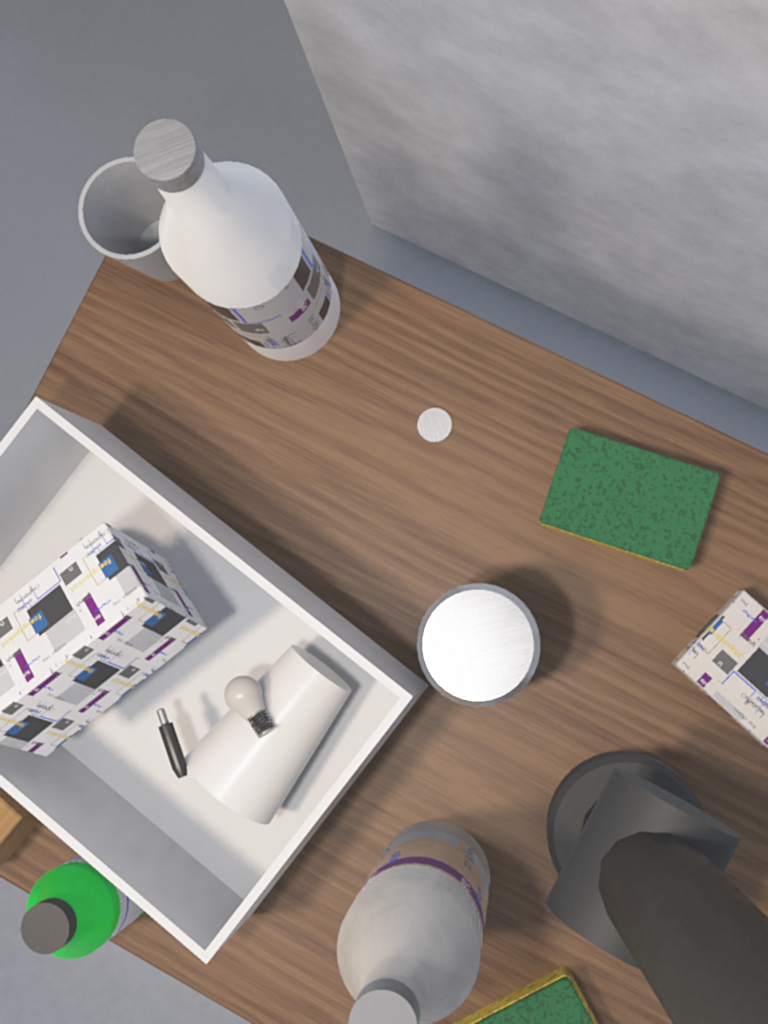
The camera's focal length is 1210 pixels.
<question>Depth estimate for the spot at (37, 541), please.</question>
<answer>87.5 centimeters</answer>
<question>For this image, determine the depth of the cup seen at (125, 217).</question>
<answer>85.5 centimeters</answer>
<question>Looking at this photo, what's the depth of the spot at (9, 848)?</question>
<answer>84.0 centimeters</answer>
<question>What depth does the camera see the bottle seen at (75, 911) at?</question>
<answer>73.6 centimeters</answer>
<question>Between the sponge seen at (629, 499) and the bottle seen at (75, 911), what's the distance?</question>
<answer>43.6 centimeters</answer>
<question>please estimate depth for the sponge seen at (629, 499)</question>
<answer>80.5 centimeters</answer>
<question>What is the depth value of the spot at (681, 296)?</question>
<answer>123.3 centimeters</answer>
